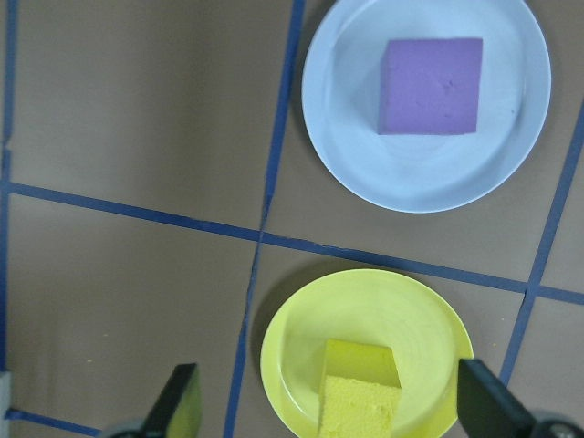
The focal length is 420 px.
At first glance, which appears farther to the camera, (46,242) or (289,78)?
(46,242)

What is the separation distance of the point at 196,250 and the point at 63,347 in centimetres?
17.3

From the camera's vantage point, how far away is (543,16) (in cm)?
32.3

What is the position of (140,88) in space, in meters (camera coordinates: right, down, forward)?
(-0.133, -0.111, 0.360)

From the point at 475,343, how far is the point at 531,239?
105 mm

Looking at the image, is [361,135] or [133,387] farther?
[133,387]

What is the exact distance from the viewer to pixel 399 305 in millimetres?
376

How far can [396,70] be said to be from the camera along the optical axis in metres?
0.28

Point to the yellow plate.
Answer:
(301,347)

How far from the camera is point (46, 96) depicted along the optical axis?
368 mm

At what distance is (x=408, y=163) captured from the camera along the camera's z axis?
0.35 m

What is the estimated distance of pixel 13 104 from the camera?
1.221 feet

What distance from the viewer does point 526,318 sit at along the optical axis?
0.37m

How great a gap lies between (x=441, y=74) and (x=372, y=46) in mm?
77

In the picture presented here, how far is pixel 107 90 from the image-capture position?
36.3 centimetres

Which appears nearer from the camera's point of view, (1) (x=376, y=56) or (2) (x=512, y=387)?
(1) (x=376, y=56)

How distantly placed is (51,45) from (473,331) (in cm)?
44.6

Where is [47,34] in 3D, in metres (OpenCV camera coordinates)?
(-0.211, -0.157, 0.357)
